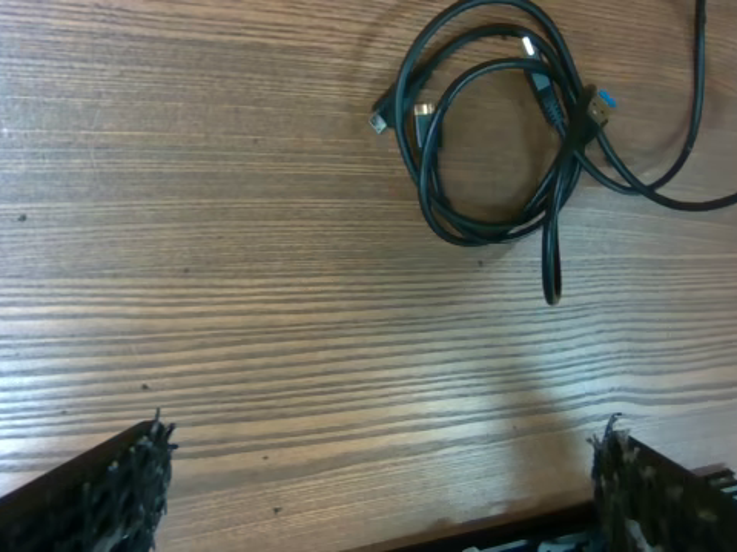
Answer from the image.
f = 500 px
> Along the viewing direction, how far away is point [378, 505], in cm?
36.7 cm
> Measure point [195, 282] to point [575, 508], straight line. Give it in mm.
374 mm
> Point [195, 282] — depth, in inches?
11.1 in
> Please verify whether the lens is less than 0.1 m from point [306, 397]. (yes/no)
No
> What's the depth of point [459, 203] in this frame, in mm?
312 mm
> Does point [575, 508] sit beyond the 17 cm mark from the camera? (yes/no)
Yes
